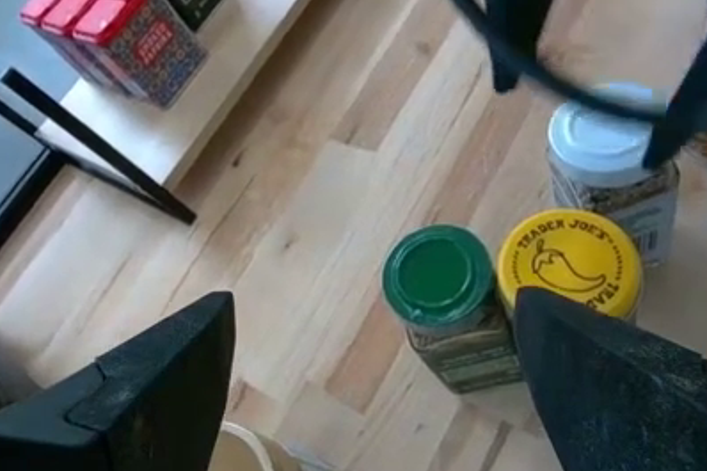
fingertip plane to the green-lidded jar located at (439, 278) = 11.0 cm
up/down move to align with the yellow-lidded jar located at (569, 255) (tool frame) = Down: 3.0 cm
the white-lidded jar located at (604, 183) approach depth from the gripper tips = 12.9 cm
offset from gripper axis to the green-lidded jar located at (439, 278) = Right: 3.9 cm, then down: 4.6 cm
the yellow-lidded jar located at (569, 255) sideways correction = Right: 8.3 cm
